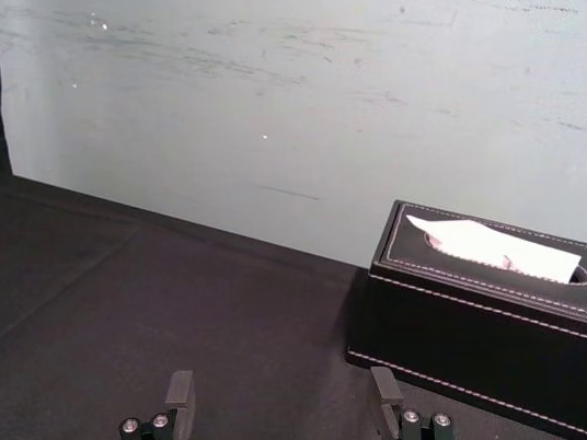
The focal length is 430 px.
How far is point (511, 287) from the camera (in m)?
0.284
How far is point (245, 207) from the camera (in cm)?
80.5
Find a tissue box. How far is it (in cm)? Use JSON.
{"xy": [502, 340], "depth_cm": 28.4}
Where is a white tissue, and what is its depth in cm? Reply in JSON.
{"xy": [462, 238], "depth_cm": 32.8}
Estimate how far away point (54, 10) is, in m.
0.774
